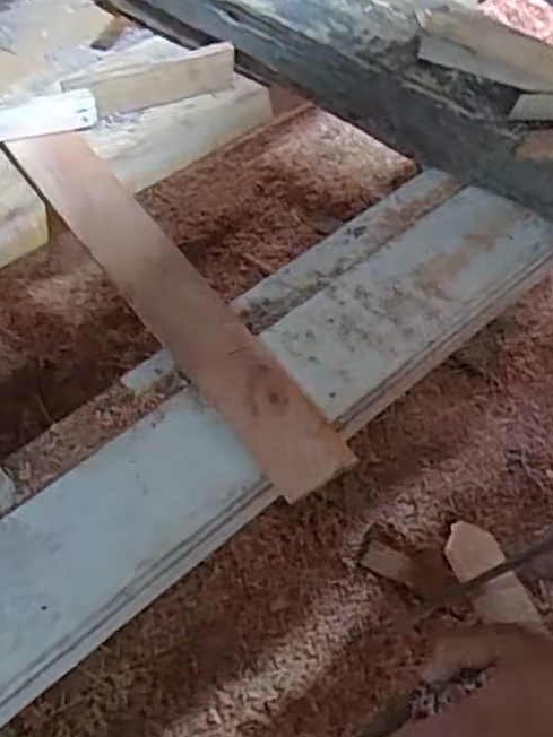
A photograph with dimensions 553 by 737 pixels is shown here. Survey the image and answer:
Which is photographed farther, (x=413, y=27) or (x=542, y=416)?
(x=542, y=416)

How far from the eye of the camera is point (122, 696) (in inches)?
29.70

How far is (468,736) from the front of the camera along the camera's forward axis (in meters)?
0.376

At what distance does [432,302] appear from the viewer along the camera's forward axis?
0.554m

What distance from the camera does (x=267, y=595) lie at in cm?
79.6

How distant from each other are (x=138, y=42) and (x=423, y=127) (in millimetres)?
296

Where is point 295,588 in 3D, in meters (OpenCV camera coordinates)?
(0.023, 0.262, 0.820)

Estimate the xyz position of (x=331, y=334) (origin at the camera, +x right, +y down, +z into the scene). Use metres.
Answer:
(0.042, -0.026, 0.533)

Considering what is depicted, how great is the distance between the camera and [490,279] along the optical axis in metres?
0.569

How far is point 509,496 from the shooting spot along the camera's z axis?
0.963 meters

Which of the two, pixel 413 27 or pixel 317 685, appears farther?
pixel 317 685

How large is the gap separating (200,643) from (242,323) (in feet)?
1.402

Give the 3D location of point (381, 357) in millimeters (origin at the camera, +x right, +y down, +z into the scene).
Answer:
(79, -8, 527)

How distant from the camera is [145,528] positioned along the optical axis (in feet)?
1.482

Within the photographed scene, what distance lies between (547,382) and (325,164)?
49.5 centimetres

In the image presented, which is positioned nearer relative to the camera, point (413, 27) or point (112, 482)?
point (112, 482)

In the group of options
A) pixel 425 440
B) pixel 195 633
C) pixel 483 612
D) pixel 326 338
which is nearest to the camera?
pixel 483 612

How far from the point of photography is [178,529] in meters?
0.454

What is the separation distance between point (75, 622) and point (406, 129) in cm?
45.5

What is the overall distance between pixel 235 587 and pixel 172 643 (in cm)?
9.4

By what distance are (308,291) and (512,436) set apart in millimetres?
555

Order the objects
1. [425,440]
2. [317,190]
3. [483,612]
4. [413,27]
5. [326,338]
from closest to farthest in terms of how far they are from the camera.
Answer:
[483,612]
[326,338]
[413,27]
[425,440]
[317,190]

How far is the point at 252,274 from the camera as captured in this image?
108.7 cm
